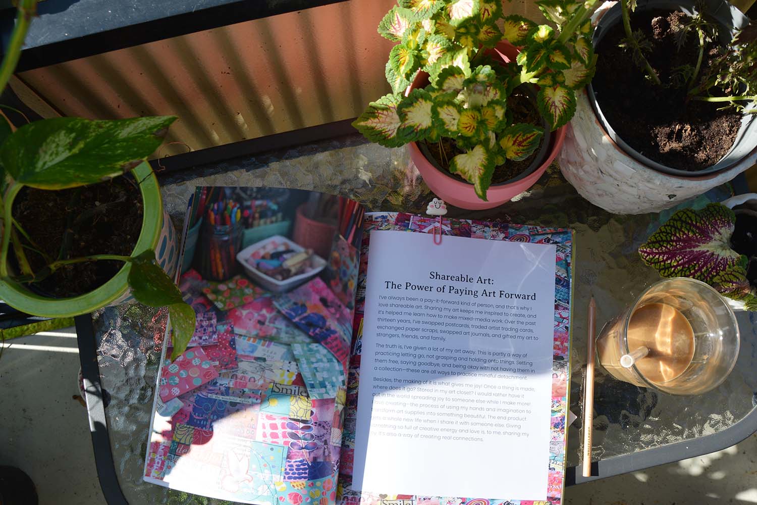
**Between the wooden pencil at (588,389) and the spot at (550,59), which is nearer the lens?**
Out of the spot at (550,59) and the wooden pencil at (588,389), closest to the camera is the spot at (550,59).

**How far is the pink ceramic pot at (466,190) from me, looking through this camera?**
Relative to the camera, the pink ceramic pot at (466,190) sits at a depth of 23.8 inches.

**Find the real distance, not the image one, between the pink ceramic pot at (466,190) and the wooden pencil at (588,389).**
The vector from the pink ceramic pot at (466,190) to the wooden pencil at (588,389) has a length of 9.3 inches.

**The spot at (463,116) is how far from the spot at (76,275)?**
The spot at (76,275) and the spot at (463,116) sit about 14.1 inches from each other.

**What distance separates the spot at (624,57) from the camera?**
The image puts the spot at (624,57) at a depth of 24.1 inches.

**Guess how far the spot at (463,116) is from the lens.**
Along the camera's viewing axis, the spot at (463,116) is 20.1 inches out.

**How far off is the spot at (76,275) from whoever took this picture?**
Judging by eye, the spot at (76,275) is 23.3 inches from the camera.

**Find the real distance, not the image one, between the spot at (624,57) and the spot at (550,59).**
Between the spot at (624,57) and the spot at (550,59), the distance is 5.3 inches.

